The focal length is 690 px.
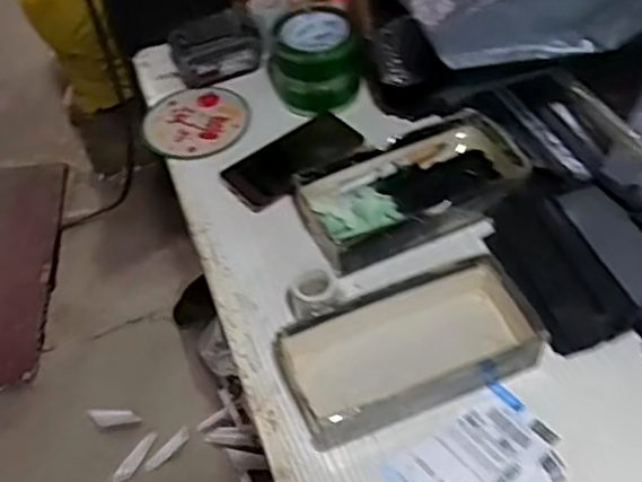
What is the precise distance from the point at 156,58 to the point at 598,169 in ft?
1.95

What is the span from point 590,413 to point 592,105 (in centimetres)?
38.5

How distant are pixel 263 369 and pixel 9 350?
120.5 centimetres

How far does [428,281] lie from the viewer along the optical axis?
63.8 centimetres

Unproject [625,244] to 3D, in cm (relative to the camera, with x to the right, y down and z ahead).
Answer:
(29.8, 0.4, 67.7)

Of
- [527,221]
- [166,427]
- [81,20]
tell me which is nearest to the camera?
[527,221]

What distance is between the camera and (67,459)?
4.739ft

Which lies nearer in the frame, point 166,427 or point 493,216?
point 493,216

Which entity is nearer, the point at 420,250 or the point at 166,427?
the point at 420,250

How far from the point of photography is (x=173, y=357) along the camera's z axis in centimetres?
156.4

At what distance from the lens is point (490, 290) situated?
63.5 cm

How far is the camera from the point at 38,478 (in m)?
1.43

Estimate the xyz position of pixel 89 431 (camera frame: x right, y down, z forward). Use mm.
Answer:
(-502, 414, 1473)

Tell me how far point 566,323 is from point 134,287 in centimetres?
126.5

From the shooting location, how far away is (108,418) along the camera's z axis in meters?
1.48

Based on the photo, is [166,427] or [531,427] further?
[166,427]

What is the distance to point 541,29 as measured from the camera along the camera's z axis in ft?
2.80

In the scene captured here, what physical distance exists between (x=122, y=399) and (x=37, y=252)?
540 mm

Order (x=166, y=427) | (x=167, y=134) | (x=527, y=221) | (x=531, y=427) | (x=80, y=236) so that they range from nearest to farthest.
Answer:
(x=531, y=427)
(x=527, y=221)
(x=167, y=134)
(x=166, y=427)
(x=80, y=236)

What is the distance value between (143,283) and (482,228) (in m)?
1.16

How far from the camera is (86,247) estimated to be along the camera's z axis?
1.82 meters

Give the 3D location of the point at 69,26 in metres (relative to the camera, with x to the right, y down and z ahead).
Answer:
(-0.594, -0.504, 1.646)

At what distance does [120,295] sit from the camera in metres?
1.69
